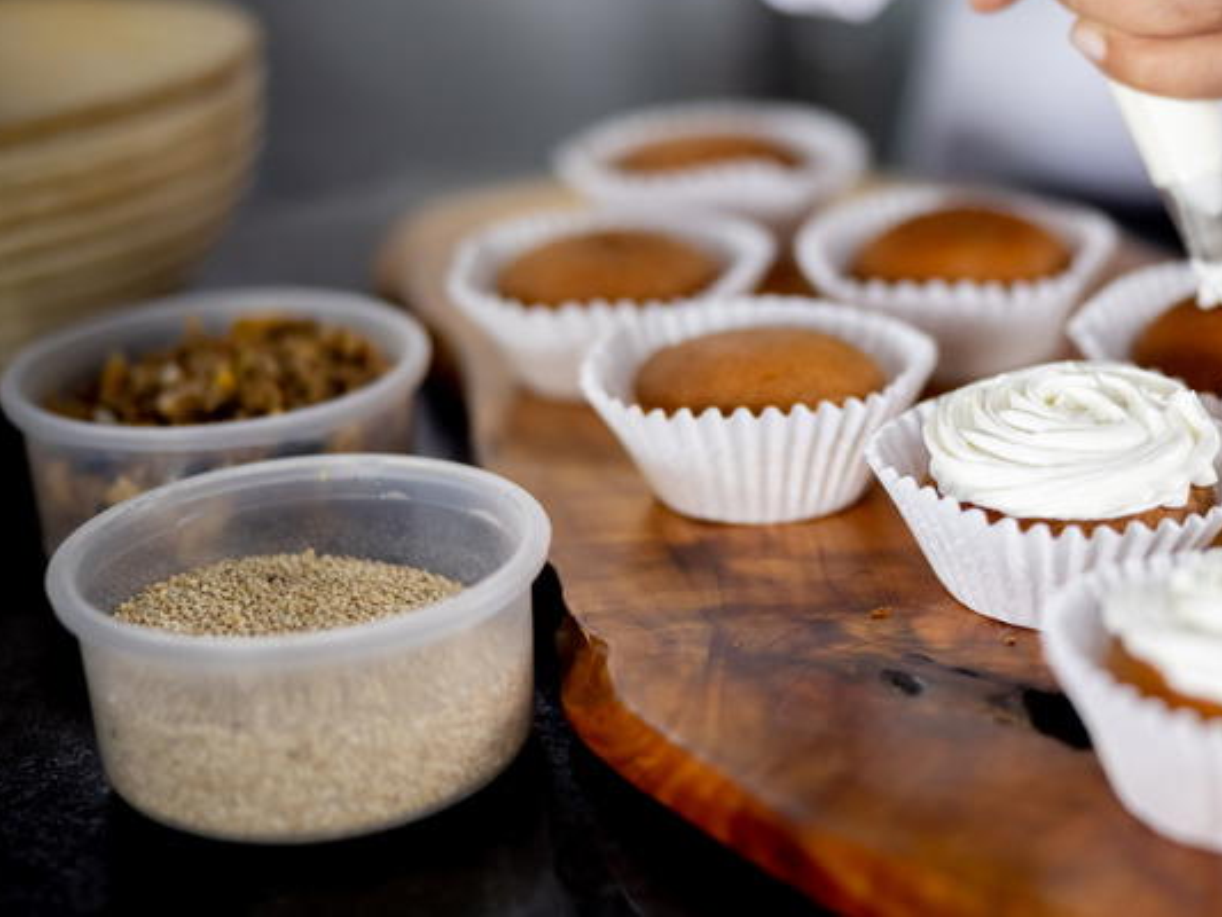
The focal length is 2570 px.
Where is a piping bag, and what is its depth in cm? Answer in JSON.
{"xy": [1186, 168], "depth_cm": 60.9}
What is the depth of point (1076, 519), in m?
0.537
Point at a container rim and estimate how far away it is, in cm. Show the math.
Position in the image: (331, 638)
Endpoints: (47, 592), (546, 542)
Span in pixels = sqrt((546 - 47)^2 + (592 - 542)^2) = 501 px
True span: about 9.6 cm
Distance = focal length * true span / span in pixels = 2570 * 9.6 / 501 = 49.2 cm
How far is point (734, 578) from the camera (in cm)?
57.6
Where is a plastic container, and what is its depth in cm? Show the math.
Position in the image: (312, 684)
Endpoints: (88, 684), (528, 610)
Span in pixels = sqrt((528 - 88)^2 + (684 - 610)^2) = 446 px
True span: about 8.5 cm
Distance = focal length * true span / span in pixels = 2570 * 8.5 / 446 = 49.0 cm
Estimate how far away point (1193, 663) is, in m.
0.447
